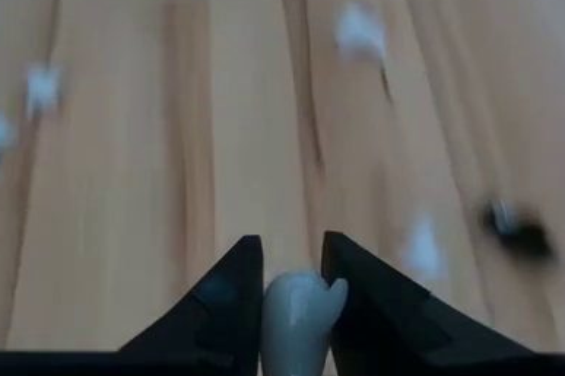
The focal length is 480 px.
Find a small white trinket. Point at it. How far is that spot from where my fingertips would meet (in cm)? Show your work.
Where the fingertips would meet: at (287, 253), depth ≈ 10.9 cm
Small white trinket: at (297, 344), depth ≈ 8.8 cm
Ahead = object depth - fingertip depth = 8.8 - 10.9 = -2.1 cm
Right of the fingertips ≈ 0.0 cm
Down from the fingertips ≈ 1.4 cm
Total distance = √(ahead² + right² + down²) = √((-2.1)² + 0.0² + 1.4²) = 2.5 cm
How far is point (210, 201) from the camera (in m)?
0.23
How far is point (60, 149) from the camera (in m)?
0.25
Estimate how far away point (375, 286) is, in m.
0.08
